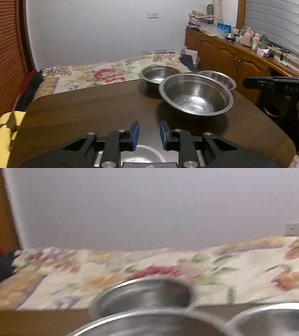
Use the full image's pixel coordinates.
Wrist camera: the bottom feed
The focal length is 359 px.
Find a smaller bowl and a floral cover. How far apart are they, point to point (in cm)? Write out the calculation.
Smaller bowl: at (142, 297), depth ≈ 44.9 cm
Floral cover: at (224, 263), depth ≈ 121.0 cm
Offset across the image ≈ 33.1 cm
Depth offset = 121.0 − 44.9 = 76.1 cm
Straight-line distance = √(offset across the image² + depth offset²) = √(33.1² + 76.1²) = 83.0 cm
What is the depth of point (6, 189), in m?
2.229
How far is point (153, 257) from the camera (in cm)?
138.7
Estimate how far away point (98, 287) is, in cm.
119.9
